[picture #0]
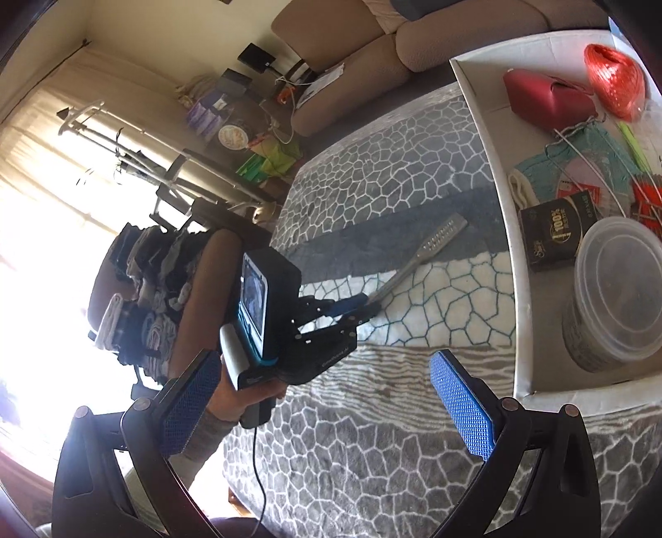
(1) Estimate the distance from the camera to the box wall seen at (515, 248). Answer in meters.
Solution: 0.109
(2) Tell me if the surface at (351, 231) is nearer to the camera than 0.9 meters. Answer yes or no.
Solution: yes
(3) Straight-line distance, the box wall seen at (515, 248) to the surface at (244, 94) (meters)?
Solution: 1.949
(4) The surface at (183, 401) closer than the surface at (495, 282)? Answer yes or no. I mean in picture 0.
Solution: yes
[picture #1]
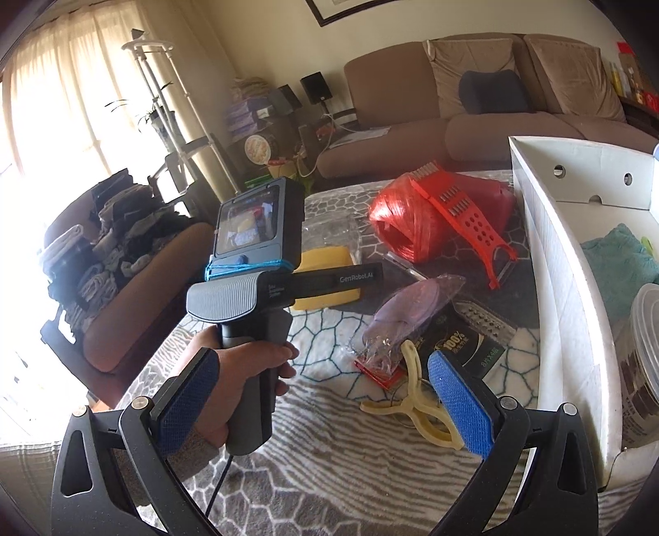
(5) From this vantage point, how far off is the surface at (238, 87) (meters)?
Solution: 1.471
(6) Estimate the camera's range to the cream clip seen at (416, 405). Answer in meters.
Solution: 0.145
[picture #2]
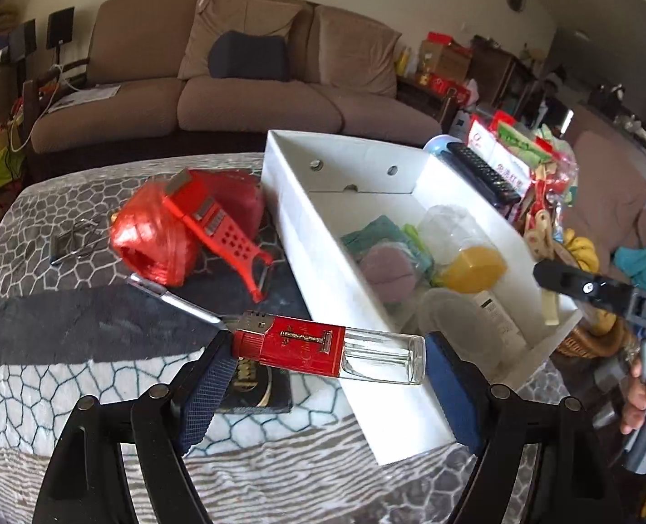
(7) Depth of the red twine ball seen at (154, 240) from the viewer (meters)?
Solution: 0.208
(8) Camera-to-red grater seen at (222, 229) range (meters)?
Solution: 0.259
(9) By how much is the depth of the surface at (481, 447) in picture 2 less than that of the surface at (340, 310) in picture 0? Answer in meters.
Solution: 0.247
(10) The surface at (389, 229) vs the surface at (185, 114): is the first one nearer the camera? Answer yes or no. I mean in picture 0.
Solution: yes
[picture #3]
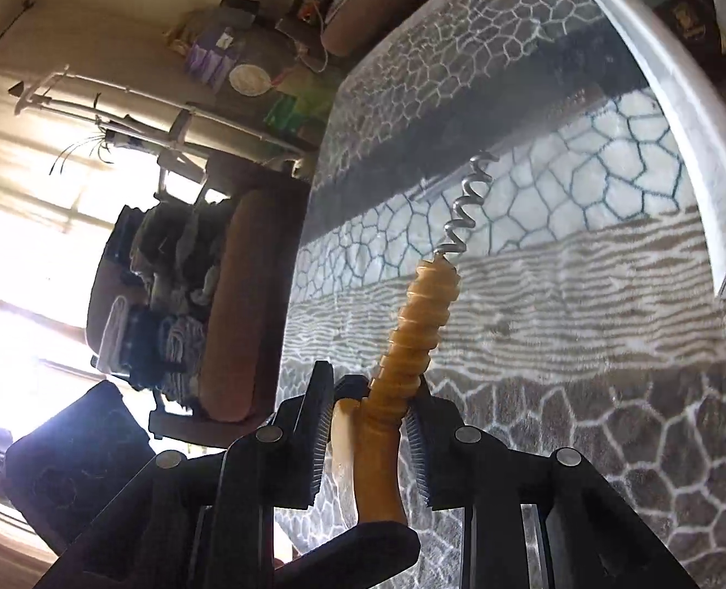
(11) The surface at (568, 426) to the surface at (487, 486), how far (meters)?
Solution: 0.129
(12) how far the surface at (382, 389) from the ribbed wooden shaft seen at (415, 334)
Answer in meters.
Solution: 0.020
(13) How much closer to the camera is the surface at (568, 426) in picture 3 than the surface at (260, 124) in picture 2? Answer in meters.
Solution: 0.728
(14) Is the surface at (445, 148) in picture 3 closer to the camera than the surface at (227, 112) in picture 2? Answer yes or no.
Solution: yes
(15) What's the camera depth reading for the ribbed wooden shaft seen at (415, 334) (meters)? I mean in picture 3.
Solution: 0.103
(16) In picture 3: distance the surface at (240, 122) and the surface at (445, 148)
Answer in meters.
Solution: 1.234
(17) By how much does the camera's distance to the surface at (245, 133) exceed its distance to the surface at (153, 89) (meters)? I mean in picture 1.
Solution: 0.814
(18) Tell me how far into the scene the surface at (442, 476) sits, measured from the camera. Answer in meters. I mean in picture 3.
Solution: 0.070
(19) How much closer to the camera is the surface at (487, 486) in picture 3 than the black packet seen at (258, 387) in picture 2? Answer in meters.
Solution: 0.132
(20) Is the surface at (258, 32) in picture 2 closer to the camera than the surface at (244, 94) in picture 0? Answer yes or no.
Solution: yes
